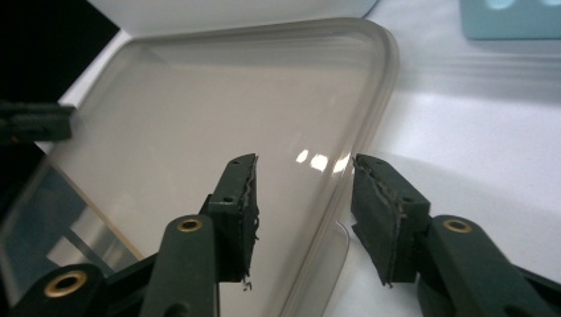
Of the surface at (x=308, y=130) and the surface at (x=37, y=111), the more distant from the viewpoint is the surface at (x=37, y=111).
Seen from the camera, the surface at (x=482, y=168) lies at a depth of 0.097 metres.
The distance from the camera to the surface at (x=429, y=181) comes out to 0.103 metres.
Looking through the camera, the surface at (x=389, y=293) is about 0.089 metres away.
